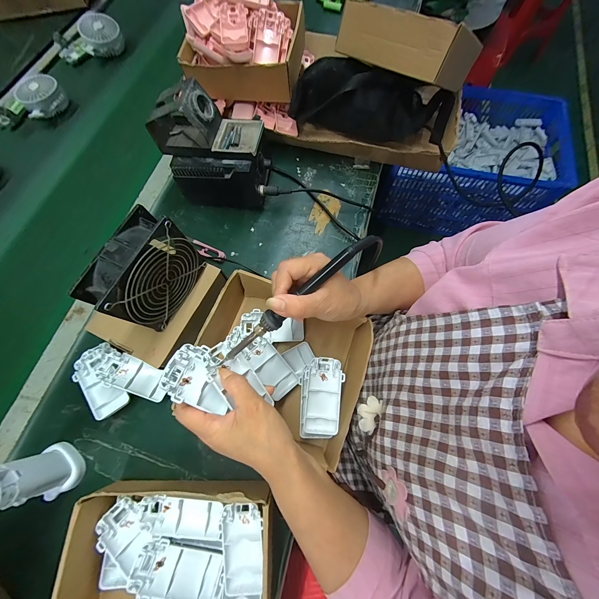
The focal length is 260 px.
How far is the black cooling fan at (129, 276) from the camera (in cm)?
31.9
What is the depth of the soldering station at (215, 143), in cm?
43.2
